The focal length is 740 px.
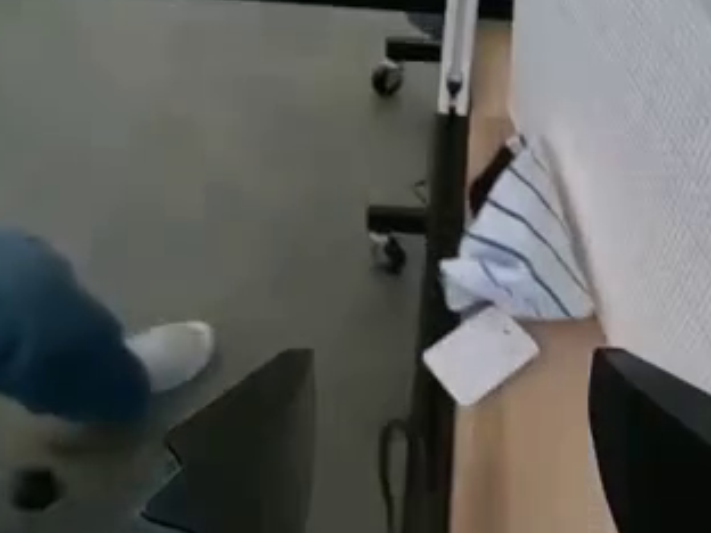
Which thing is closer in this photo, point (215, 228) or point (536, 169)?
point (536, 169)

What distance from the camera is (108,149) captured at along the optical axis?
5.398 ft

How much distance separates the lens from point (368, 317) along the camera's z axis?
137.8 centimetres

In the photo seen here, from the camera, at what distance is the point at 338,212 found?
153.1 cm

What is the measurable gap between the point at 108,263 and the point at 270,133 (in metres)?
0.469

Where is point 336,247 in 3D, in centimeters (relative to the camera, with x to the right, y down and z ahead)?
(-3.8, -3.9, 147.8)

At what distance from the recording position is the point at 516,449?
34.0 centimetres

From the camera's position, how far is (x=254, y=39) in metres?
1.877

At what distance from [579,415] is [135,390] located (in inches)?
37.20

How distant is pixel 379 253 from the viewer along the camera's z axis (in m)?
1.424

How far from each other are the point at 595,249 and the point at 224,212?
123.4 cm

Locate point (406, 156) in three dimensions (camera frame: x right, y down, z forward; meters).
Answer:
(0.114, -0.244, 1.627)

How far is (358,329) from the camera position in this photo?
1.365 m

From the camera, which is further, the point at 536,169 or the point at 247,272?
the point at 247,272

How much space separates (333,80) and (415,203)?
1.437 feet

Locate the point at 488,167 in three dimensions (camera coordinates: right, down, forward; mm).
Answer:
(80, -60, 442)

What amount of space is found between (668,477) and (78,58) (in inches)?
77.63

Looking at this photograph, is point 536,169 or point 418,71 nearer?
point 536,169

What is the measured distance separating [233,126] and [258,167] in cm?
14.4

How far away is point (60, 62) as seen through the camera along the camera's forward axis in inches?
71.76

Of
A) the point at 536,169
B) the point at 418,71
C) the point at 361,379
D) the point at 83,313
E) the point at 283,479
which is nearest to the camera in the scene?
the point at 283,479

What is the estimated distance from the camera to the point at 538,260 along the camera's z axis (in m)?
0.348

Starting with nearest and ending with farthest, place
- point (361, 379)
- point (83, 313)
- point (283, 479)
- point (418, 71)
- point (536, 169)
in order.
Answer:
1. point (283, 479)
2. point (536, 169)
3. point (83, 313)
4. point (361, 379)
5. point (418, 71)
